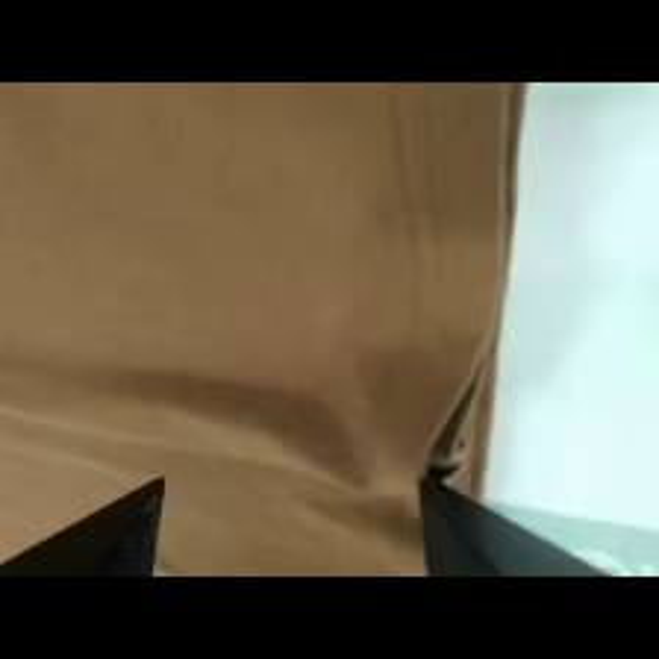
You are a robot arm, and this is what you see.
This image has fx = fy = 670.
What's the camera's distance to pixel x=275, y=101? 18.2 centimeters
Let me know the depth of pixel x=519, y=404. 20.3 centimeters
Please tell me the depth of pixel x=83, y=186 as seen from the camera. 22.4 centimeters
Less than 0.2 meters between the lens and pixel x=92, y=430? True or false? false
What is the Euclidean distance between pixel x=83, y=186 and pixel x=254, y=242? 6.3 centimeters
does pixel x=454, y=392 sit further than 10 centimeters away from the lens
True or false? true
